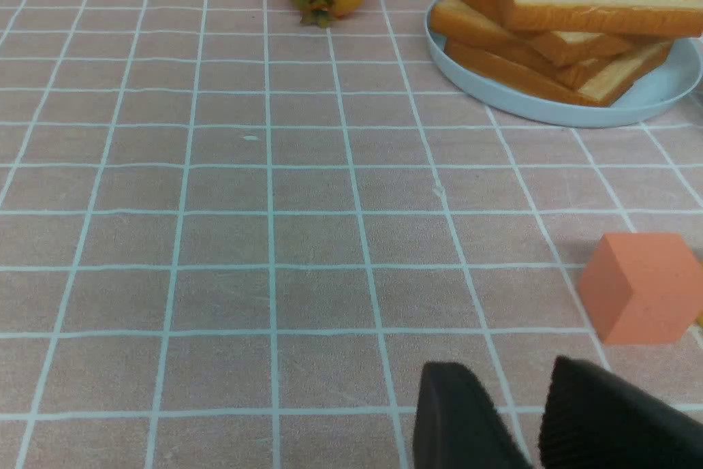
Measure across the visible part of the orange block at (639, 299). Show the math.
Physical size ≈ 5.2 cm
Opposite edges: (639, 232), (639, 344)
Size in the image = 344 − 232 = 112 px
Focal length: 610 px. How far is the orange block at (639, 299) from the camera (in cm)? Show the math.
Depth = focal length × physical size ÷ size in the image = 610 × 5.2 ÷ 112 = 28.3 cm
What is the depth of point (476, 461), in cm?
8.7
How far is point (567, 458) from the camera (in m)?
0.109
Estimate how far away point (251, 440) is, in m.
0.262
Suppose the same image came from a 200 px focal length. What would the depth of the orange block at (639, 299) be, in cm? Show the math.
Depth = focal length × physical size ÷ size in the image = 200 × 5.2 ÷ 112 = 9.3 cm
